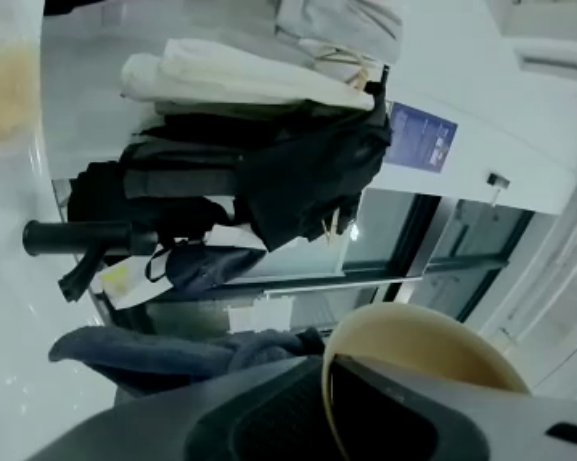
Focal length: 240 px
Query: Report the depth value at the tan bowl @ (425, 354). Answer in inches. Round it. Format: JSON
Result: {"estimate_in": 5}
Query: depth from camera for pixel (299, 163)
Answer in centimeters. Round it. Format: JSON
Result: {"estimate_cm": 65}
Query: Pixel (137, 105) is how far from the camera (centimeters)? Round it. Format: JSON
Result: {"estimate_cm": 82}
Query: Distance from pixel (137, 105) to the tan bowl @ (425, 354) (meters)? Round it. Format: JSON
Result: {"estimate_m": 1.11}
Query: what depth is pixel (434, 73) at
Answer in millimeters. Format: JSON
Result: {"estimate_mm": 935}
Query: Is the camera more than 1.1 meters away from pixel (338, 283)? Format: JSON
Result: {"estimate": true}
